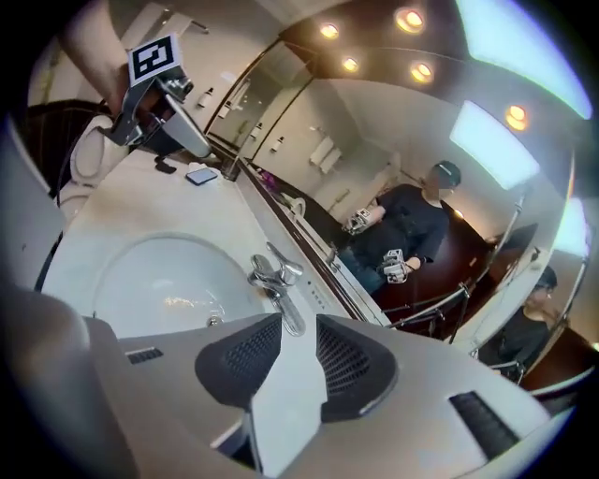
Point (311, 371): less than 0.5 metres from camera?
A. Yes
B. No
A. Yes
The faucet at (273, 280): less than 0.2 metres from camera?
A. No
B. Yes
A. No
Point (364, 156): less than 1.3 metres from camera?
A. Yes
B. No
B. No
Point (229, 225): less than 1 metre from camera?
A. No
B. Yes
B. Yes
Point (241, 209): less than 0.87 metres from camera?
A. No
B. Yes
B. Yes
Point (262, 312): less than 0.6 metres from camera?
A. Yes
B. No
A. Yes
